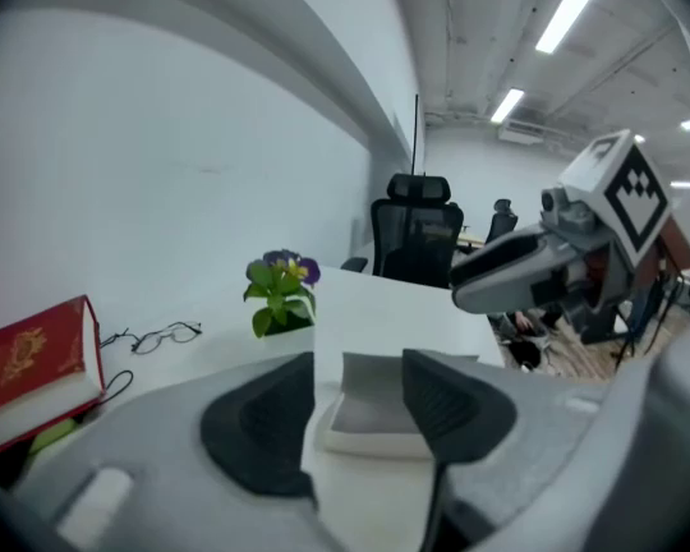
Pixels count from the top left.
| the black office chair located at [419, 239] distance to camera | 96.9 centimeters |
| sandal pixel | Not in the image |
